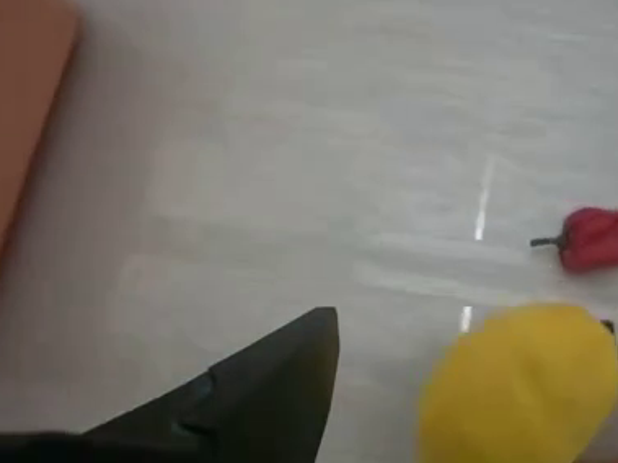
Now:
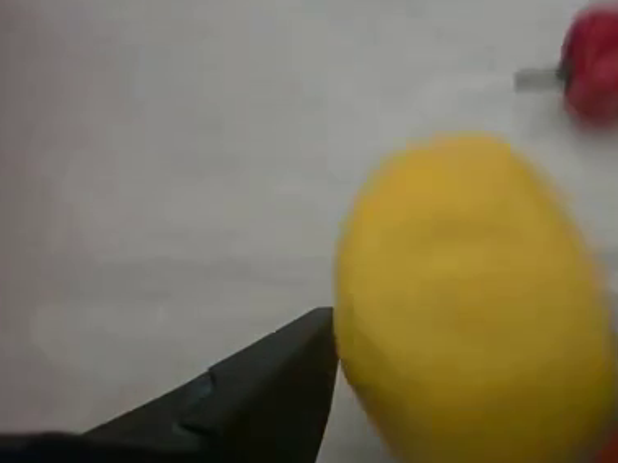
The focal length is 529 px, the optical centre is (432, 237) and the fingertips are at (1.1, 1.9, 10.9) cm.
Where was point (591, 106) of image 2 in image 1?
[573, 263]
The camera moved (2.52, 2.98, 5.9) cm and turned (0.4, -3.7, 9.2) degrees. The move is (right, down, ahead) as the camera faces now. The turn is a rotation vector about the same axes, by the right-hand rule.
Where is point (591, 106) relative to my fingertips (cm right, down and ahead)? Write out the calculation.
Match in image 1: (573, 263)
Lens distortion: small
Corrected for the turn = (573, 263) rotated by (-0.4, 3.7, -9.2) degrees = (613, 241)
Disparity in y = 241 - 106 = 135 px
Pixels from centre = 241 - 237 = 4 px
Depth = (focal length * move down - pixels from centre * move ahead) / disparity = (529 * 2.98 - 4 * 5.9) / 135 = (1576.42 - 23.6) / 135 = 1552.82 / 135 = 11.5 cm
Right of the camera = (x - centre x) * depth / focal length = (591 - 432) * 11.5 / 529 = 3.5 cm
Down from the camera = (y - centre y) * depth / focal length = (106 - 237) * 11.5 / 529 = -2.8 cm
From the fingertips = (right, down, depth) - fingertips = (3.5, -2.8, 11.5) - (1.1, 1.9, 10.9) = (2.4, -4.7, 0.6) cm
Would the fingertips close on that exact spot? no
